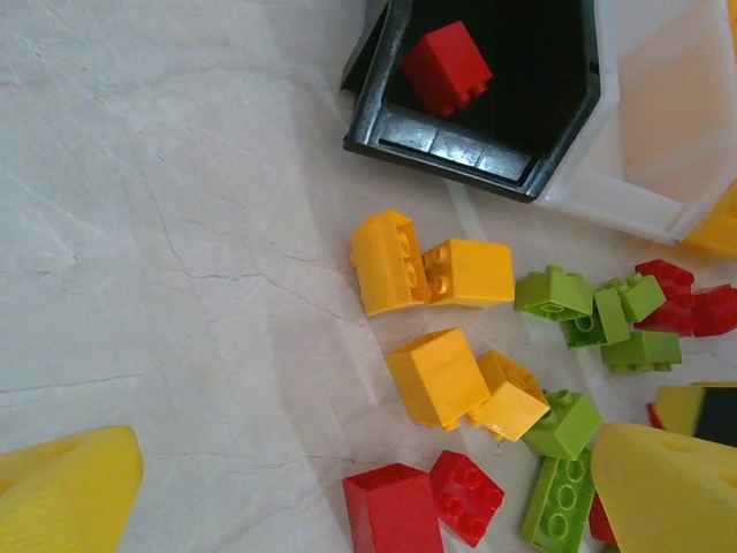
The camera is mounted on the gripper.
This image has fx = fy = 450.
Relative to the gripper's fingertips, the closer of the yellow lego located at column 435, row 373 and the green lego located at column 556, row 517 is the yellow lego.
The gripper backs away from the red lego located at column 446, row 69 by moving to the left.
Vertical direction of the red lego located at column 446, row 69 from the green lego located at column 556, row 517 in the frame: up
